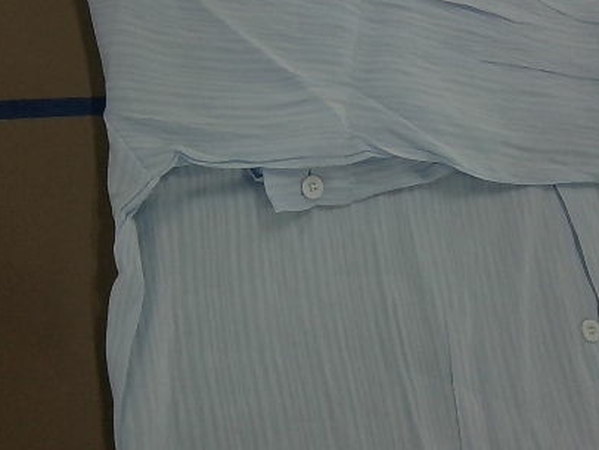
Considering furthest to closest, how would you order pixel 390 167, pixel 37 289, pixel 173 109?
1. pixel 390 167
2. pixel 173 109
3. pixel 37 289

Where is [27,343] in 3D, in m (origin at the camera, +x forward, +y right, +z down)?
(0.312, -0.122, 0.053)

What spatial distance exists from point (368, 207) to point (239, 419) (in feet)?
0.416

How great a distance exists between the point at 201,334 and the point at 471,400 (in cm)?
14.3

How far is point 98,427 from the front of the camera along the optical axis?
31.1 cm

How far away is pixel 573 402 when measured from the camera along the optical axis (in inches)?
14.59

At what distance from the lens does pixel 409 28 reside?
1.297ft

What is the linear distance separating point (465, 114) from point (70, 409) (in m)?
0.257

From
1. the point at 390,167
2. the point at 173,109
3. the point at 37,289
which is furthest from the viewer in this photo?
the point at 390,167

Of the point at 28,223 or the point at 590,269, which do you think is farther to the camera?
the point at 590,269

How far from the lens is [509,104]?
0.400m

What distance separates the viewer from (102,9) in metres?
0.355

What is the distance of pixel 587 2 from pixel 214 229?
28.7cm

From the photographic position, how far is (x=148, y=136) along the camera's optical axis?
1.113ft

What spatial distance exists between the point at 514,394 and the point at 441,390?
41 millimetres

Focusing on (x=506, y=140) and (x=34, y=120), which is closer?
(x=34, y=120)

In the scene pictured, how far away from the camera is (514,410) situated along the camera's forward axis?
36.1 centimetres

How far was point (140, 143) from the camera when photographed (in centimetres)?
33.6

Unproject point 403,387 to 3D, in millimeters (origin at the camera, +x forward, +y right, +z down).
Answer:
(348, 52, 81)

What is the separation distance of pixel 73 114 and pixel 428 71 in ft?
0.643

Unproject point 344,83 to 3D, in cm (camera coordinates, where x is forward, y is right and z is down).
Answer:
(37.2, 2.5, -7.7)

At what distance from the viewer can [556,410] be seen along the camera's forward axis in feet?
1.203

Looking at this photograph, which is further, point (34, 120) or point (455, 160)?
point (455, 160)
